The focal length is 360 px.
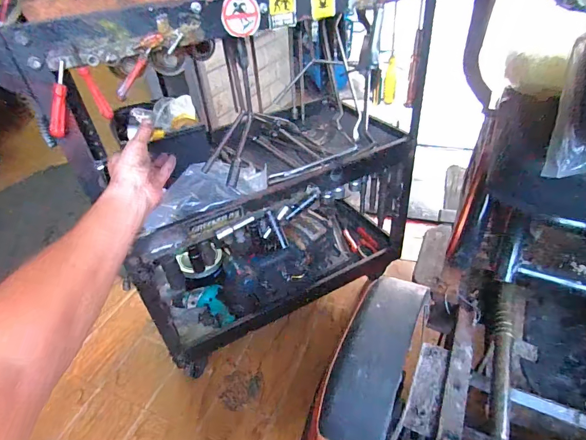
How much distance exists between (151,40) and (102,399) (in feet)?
2.699

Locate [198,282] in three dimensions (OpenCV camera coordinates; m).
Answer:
(-0.241, 0.159, 0.909)

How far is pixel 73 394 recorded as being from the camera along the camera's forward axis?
33.65 inches

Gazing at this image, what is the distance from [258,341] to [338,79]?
70.0 centimetres

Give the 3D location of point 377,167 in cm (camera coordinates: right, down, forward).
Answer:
(19.3, -12.1, 82.3)

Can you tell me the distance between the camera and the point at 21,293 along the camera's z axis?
275 millimetres

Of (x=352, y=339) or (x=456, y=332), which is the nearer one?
(x=352, y=339)

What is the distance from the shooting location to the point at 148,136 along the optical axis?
505mm

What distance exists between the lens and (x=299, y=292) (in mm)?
953

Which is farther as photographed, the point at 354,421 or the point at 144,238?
the point at 144,238

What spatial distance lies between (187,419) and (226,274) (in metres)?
0.337

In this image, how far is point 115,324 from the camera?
1038 millimetres

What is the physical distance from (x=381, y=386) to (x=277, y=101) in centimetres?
72.0

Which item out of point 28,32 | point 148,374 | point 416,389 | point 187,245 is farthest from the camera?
point 148,374

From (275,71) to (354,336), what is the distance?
2.220 feet

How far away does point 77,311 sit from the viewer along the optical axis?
31.7cm

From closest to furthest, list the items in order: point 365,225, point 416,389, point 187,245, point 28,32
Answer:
point 28,32, point 416,389, point 187,245, point 365,225

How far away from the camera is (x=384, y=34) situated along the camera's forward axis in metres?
0.790

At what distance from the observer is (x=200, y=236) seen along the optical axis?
25.86 inches

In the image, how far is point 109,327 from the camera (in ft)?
3.373

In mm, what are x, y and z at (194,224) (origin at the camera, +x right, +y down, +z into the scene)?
(-177, 7, 640)

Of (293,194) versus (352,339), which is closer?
(352,339)

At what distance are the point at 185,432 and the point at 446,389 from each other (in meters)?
0.581
